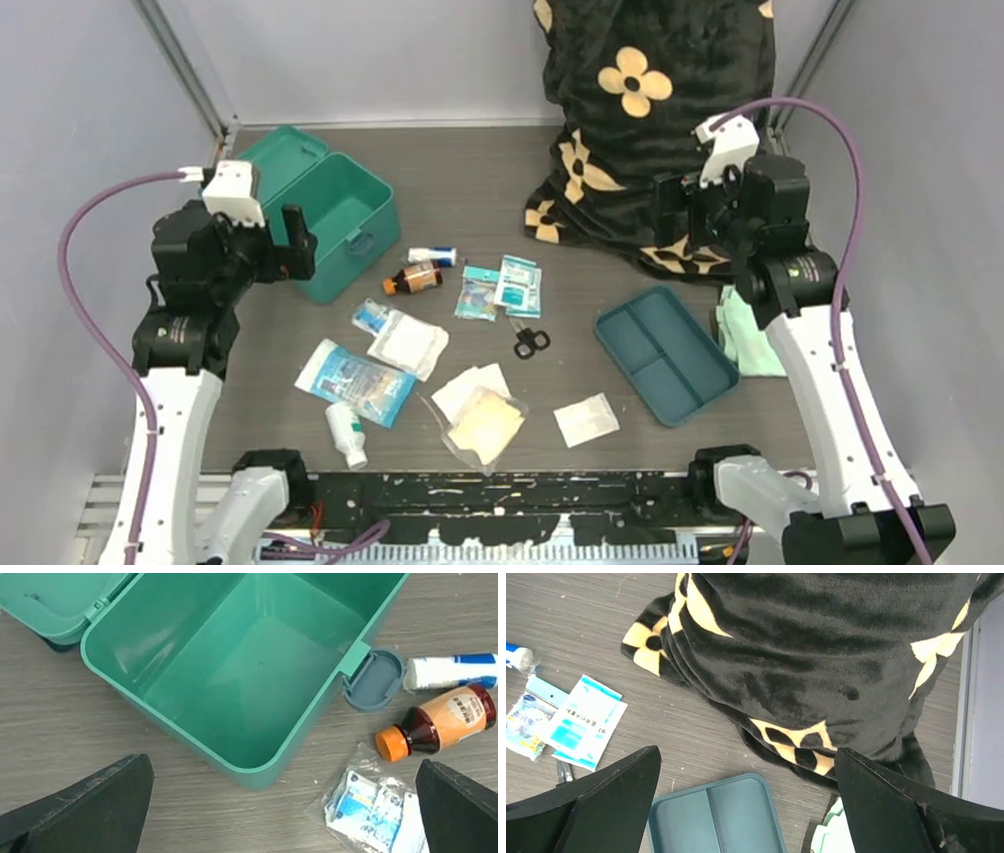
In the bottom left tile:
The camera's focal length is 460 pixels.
> is the gripper right of the medicine kit at (x=231, y=665)
Write 1 for yes and 0 for no.
1
> Would the medicine kit at (x=231, y=665) remain out ahead of the end effector after it moves 30 cm forward? Write 1 for yes and 0 for no.
0
